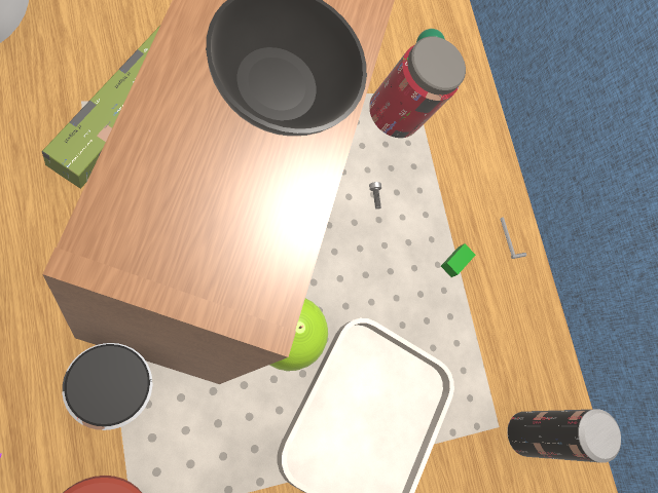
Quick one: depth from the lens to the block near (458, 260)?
About 76.5 cm.
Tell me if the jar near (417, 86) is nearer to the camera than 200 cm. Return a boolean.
True
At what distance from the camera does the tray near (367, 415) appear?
About 68.9 cm.
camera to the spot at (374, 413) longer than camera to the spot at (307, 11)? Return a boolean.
True
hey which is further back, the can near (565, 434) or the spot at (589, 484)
The spot at (589, 484).
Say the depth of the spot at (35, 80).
About 67.6 cm.
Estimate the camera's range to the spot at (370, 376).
About 70.3 cm.
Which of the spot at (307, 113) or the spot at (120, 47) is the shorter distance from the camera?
The spot at (307, 113).
